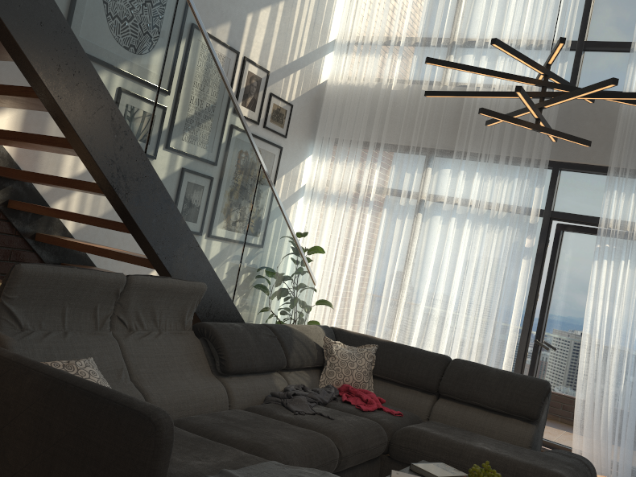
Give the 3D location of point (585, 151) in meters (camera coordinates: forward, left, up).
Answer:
(6.20, -2.30, 0.75)

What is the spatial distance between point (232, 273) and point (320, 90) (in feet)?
11.2

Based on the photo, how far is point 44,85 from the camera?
9.70 feet

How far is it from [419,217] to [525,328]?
54.4 inches

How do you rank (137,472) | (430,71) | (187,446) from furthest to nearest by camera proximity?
(430,71), (187,446), (137,472)

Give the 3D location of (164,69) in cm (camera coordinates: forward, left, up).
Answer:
(363, 79, 87)

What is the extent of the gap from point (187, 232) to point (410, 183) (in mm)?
3378

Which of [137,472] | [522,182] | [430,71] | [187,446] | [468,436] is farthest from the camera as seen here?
[430,71]

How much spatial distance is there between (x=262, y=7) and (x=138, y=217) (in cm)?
330

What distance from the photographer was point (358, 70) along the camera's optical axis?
709cm

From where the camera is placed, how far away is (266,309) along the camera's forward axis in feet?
16.0

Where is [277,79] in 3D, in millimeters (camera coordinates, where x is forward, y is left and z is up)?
(6602, 378, 1481)

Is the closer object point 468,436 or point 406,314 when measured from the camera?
point 468,436

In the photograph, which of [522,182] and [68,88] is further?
[522,182]

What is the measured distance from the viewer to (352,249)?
22.6 feet

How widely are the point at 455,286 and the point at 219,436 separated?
386cm

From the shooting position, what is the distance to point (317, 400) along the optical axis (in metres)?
4.16

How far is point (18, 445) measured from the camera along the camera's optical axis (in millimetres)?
2506

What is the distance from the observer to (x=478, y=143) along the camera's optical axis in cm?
647

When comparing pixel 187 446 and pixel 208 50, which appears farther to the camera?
pixel 208 50

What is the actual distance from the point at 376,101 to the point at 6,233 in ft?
13.0

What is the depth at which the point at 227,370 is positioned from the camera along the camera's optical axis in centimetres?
383

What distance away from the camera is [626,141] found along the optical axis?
5863 millimetres
